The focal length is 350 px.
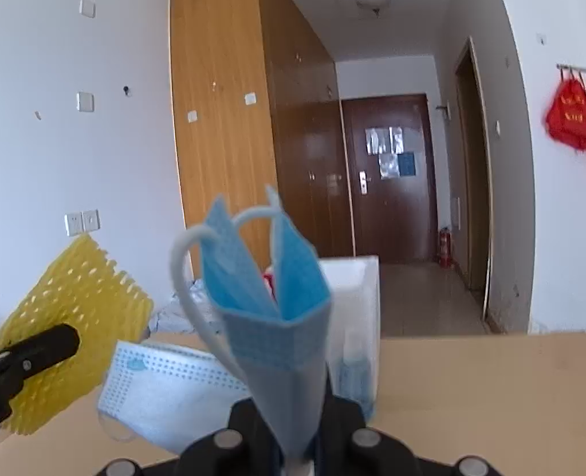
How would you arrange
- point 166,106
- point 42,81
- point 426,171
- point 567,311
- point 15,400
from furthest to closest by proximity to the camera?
point 426,171
point 166,106
point 567,311
point 42,81
point 15,400

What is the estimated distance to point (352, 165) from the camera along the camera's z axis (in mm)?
4121

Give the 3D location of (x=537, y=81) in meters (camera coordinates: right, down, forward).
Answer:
(1.122, -0.771, 1.225)

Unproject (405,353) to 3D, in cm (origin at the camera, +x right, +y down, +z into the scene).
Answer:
(19.1, 19.0, 54.7)

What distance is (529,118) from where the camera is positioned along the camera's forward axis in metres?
1.277

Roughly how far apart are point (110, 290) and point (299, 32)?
9.094ft

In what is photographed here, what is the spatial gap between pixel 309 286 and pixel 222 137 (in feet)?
6.204

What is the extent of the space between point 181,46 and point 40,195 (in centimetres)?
125.4

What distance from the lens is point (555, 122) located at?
3.823 ft

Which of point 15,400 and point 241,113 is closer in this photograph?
point 15,400

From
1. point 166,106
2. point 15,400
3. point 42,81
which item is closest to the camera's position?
point 15,400

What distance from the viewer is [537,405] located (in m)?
0.338

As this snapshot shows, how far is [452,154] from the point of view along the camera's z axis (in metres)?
3.417

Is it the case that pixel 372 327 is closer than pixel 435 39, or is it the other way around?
pixel 372 327

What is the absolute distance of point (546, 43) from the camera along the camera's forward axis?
116.3 cm

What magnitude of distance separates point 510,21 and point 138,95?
1882 millimetres

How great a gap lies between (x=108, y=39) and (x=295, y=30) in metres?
1.441

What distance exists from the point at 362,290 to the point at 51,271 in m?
0.322

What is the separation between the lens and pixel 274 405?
65 mm

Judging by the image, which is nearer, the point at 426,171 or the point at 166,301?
the point at 166,301

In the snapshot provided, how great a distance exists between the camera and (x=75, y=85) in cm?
119.5

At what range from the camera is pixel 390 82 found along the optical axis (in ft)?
12.549

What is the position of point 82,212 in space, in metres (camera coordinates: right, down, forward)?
(-0.865, -0.129, 1.262)
